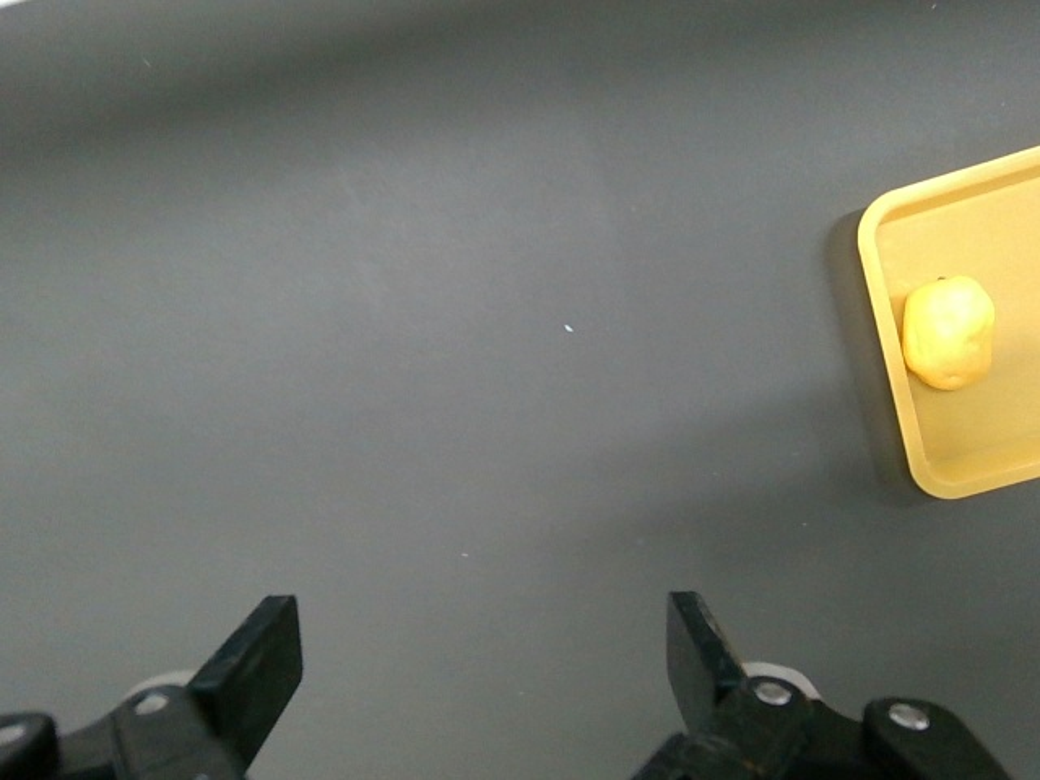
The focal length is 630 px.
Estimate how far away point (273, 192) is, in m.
0.55
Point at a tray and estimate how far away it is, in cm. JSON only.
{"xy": [969, 220], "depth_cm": 52.3}
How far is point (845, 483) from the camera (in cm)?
55.9
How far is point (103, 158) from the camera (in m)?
0.55
